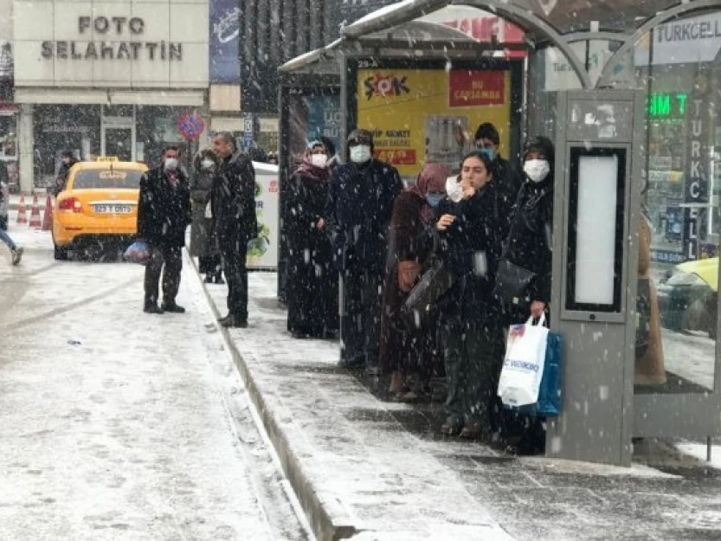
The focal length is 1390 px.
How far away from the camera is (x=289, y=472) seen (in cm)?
732

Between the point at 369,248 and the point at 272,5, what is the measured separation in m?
24.9

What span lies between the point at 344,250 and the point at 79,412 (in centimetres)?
226

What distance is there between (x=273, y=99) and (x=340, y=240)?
62.8 ft

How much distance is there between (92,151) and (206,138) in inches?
166

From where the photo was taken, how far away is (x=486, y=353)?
7750 mm

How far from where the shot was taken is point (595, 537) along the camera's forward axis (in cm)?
575

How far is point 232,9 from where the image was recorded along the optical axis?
1886 inches

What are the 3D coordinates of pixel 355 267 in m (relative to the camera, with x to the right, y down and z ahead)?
(-0.04, -0.03, 10.27)

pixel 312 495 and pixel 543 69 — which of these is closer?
pixel 312 495

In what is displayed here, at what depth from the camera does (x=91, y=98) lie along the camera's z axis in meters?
47.8

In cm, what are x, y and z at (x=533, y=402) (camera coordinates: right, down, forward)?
(87, 66, 700)

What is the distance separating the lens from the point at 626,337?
712cm

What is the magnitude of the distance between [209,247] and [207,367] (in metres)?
6.46

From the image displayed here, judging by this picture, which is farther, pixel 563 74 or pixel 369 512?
pixel 563 74

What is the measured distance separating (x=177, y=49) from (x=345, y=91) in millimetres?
38156

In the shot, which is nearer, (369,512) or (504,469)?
(369,512)

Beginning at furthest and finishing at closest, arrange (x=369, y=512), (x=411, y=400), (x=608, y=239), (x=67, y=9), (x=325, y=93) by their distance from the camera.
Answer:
(x=67, y=9) → (x=325, y=93) → (x=411, y=400) → (x=608, y=239) → (x=369, y=512)

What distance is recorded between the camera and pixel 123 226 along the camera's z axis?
21.4 m

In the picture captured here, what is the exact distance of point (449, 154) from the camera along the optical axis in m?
11.2

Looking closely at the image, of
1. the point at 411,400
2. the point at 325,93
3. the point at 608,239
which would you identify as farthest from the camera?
the point at 325,93

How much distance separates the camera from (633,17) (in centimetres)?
861

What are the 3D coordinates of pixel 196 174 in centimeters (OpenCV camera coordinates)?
(-232, -136, 1969)
